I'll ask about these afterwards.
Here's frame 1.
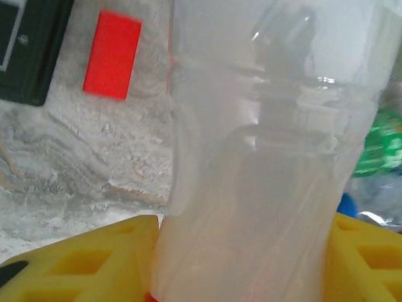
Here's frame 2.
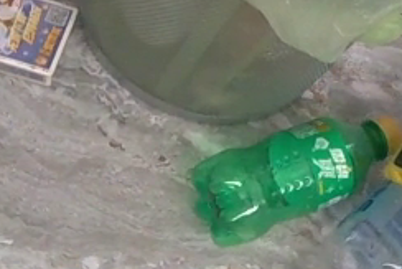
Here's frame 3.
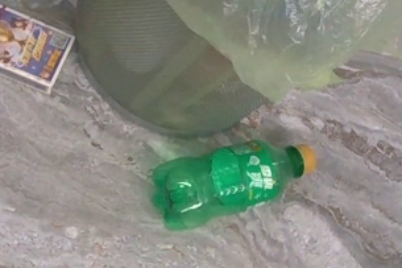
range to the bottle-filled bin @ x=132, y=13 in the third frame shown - 37.4cm.
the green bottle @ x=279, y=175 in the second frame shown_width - 5.7cm.
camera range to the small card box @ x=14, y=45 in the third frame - 46.9cm.
